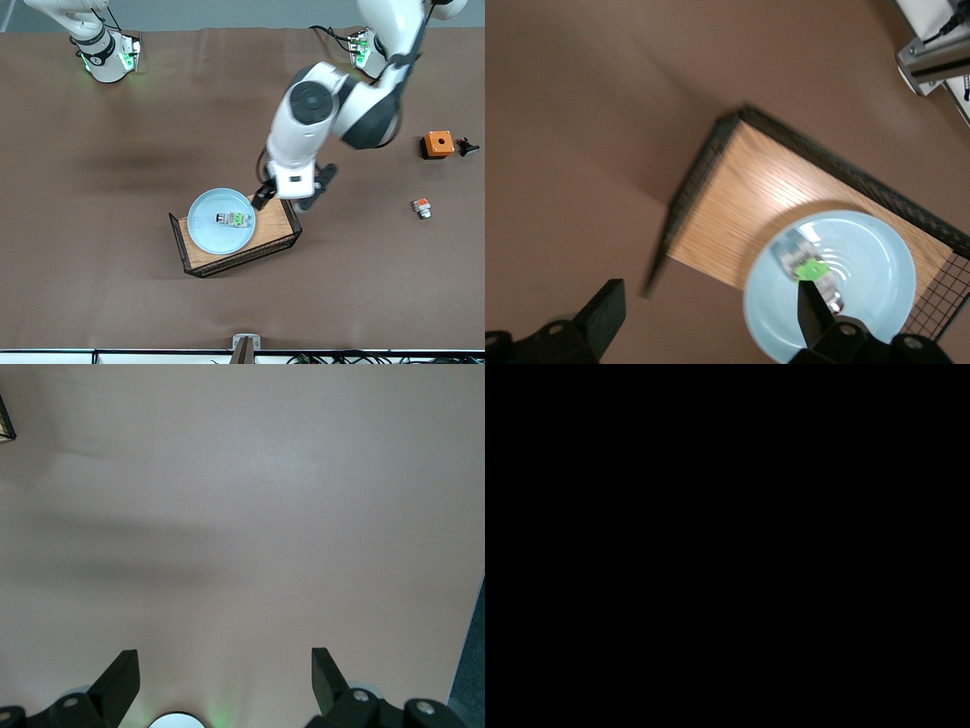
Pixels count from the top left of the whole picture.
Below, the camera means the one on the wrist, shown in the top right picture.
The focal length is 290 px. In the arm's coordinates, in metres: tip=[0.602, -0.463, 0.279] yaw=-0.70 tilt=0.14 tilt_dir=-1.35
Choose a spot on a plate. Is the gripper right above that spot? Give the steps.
Plate: pixel (871, 259)
Going straight down, the gripper lands at: (704, 224)
Error right in the picture ~ 0.181 m
Error up in the picture ~ -0.049 m
Picture right, in the arm's axes = (cos(yaw), sin(yaw)) = (cos(-0.70), sin(-0.70)) = (0.765, -0.644)
Picture up, in the arm's axes = (-sin(yaw), cos(yaw)) = (0.644, 0.765)
Move = error right * picture right + error up * picture up = 0.181 * (0.765, -0.644) + (-0.049) * (0.644, 0.765) = (0.107, -0.154) m
New position = tip + move = (0.602, -0.463) + (0.107, -0.154) = (0.709, -0.617) m
Distance to move = sqrt(0.107**2 + (-0.154)**2) = 0.188 m
Lined up (within 0.02 m)? 0.188 >= 0.02, so no
